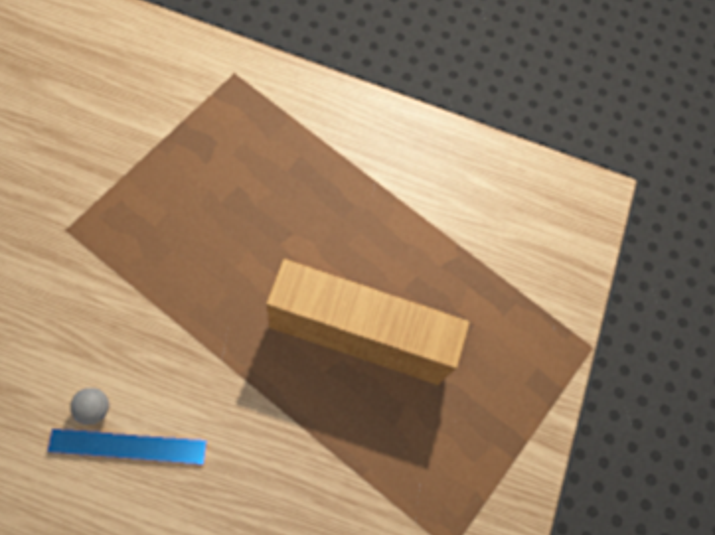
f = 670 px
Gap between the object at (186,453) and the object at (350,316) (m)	0.15
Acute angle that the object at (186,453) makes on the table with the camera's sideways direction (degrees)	4
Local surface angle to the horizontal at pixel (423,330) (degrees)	0
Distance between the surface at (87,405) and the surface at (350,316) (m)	0.29
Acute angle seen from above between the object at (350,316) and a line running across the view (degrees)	18
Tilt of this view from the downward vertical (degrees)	21
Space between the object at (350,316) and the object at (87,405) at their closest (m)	0.19
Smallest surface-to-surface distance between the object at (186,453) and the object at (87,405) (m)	0.01
